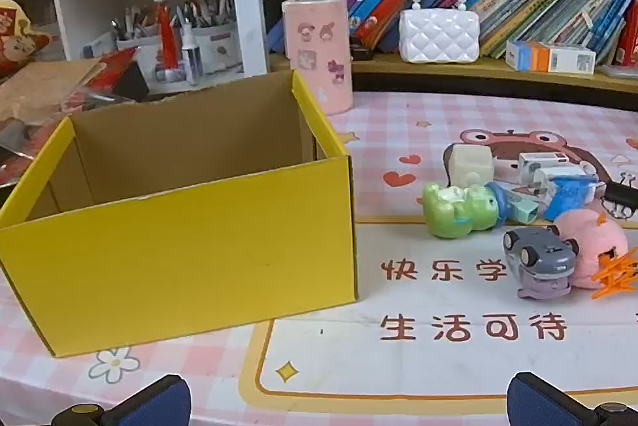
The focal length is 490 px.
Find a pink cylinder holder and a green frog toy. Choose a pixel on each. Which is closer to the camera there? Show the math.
Pink cylinder holder: pixel (318, 52), depth ≈ 60.3 cm
Green frog toy: pixel (453, 211), depth ≈ 39.5 cm
Depths: 39.5 < 60.3
Closer to the camera: green frog toy
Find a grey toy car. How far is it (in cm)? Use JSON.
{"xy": [539, 260], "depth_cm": 32.2}
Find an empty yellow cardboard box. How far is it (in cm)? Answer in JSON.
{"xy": [179, 228], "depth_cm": 28.9}
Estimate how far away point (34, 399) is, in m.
0.306
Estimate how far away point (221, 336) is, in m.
0.338
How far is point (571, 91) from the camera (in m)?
0.716
